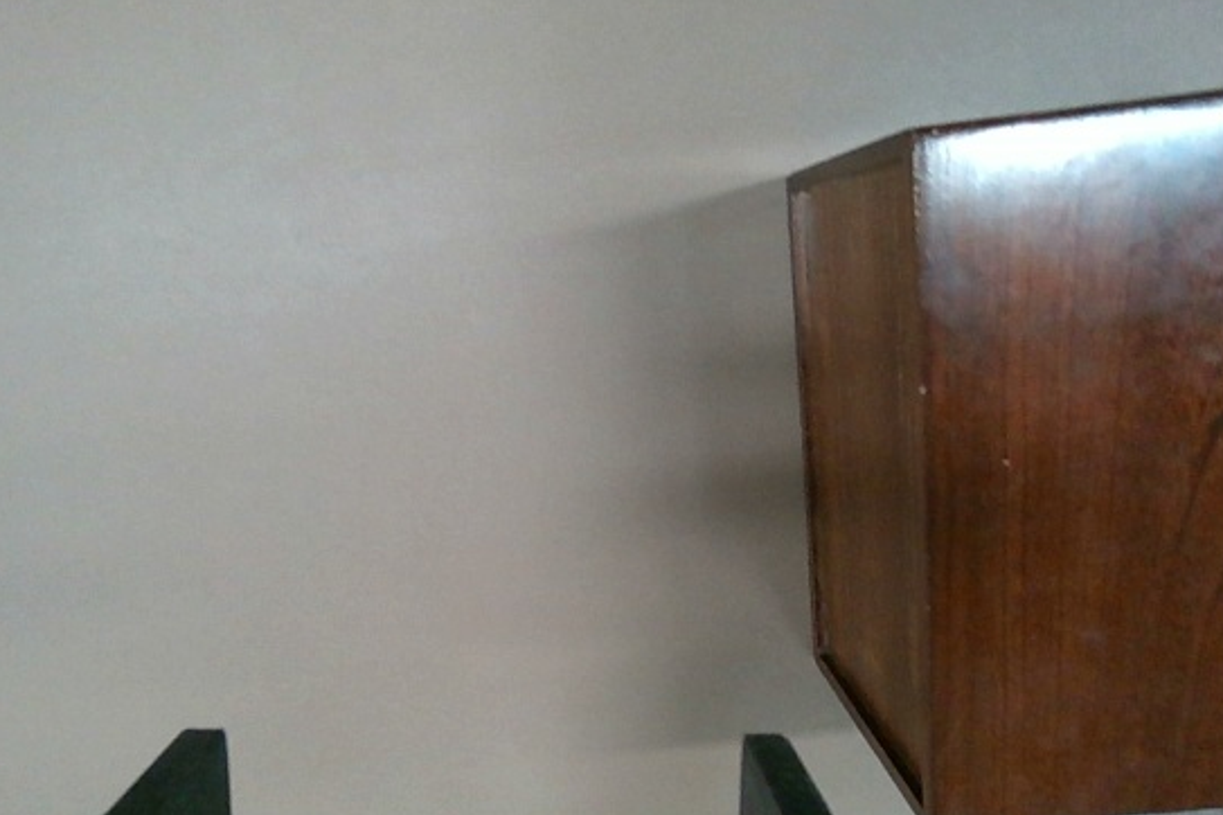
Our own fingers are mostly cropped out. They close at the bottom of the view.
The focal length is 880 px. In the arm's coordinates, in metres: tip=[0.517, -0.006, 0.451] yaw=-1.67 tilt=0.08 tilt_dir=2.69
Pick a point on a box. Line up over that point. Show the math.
Box: pixel (1023, 289)
Spot straight below the gripper: (543, 430)
Error right in the image: about 0.218 m
Error up in the image: about 0.091 m
Image right, in the arm's axes = (cos(yaw), sin(yaw)) = (cos(-1.67), sin(-1.67)) = (-0.099, -0.995)
Image up, in the arm's axes = (-sin(yaw), cos(yaw)) = (0.995, -0.099)
Move = error right * image right + error up * image up = 0.218 * (-0.099, -0.995) + 0.091 * (0.995, -0.099) = (0.069, -0.226) m
New position = tip + move = (0.517, -0.006) + (0.069, -0.226) = (0.586, -0.232) m
Distance to move = sqrt(0.069^2 + (-0.226)^2) = 0.236 m
Lined up to begin with (within 0.02 m)? 0.236 >= 0.02, so no
